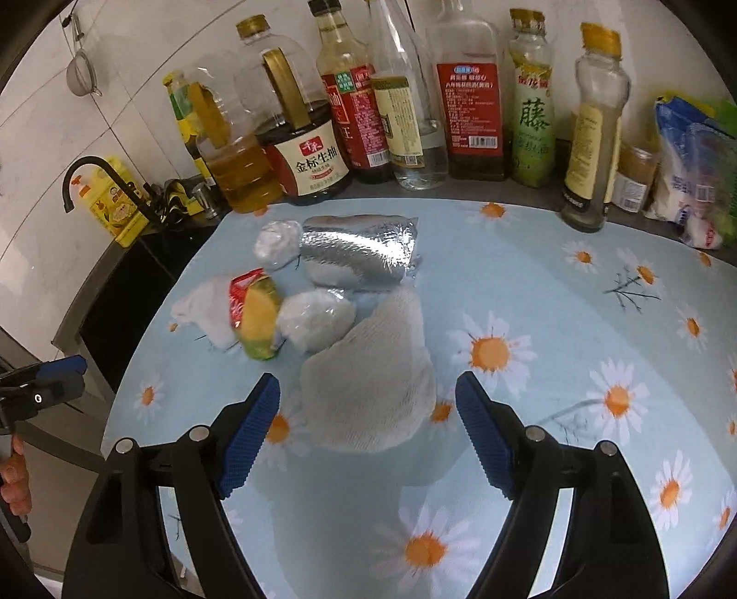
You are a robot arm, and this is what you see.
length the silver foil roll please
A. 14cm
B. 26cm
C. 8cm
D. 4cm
C
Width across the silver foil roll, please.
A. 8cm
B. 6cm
B
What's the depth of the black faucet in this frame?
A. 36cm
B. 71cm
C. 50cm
C
